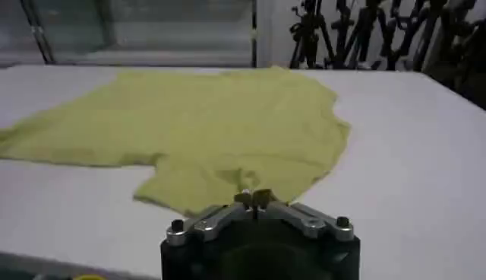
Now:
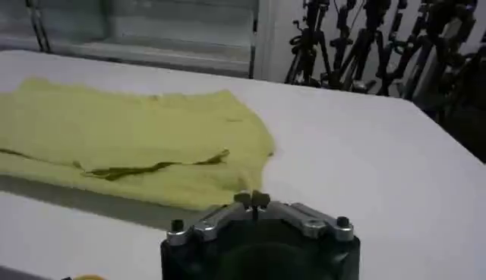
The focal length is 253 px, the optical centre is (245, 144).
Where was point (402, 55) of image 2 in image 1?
[407, 31]
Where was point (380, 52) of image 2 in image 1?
[383, 30]
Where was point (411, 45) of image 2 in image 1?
[415, 19]
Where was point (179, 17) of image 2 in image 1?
[177, 18]
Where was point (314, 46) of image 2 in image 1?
[316, 31]
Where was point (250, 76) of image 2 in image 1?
[254, 67]
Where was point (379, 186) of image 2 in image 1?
[398, 156]
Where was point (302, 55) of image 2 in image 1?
[304, 42]
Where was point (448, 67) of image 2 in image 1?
[456, 37]
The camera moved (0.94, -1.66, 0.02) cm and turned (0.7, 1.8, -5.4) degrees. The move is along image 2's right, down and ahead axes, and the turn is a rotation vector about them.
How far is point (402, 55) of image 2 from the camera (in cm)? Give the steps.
Same point in image 1: (407, 31)
Lens distortion: small
Without the rotation = (407, 31) rotated by (-0.7, -1.8, 5.4) degrees = (405, 52)
Disparity in x = 405 − 402 = 3 px, too small to triangulate
Depth by eye ≈ 126.4 cm
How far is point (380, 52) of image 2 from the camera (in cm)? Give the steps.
Same point in image 1: (383, 30)
Lens distortion: small
Without the rotation = (383, 30) rotated by (-0.7, -1.8, 5.4) degrees = (382, 48)
Disparity in y = 48 − 52 = -4 px, too small to triangulate
Depth by eye ≈ 120.8 cm
